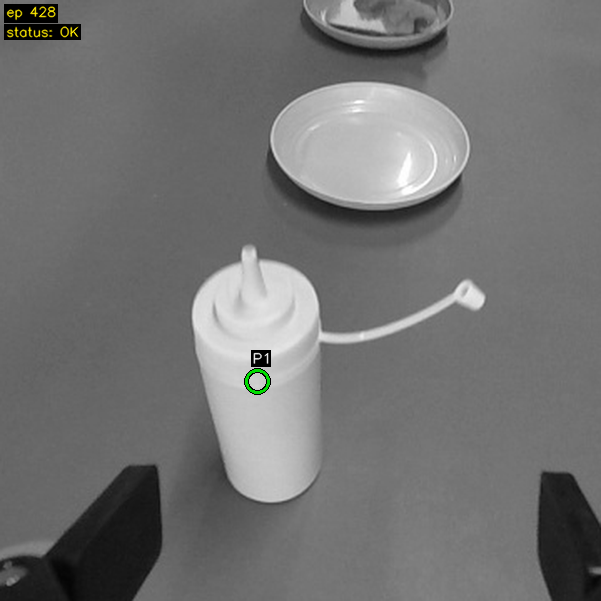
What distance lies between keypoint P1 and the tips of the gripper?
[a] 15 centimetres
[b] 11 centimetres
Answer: a
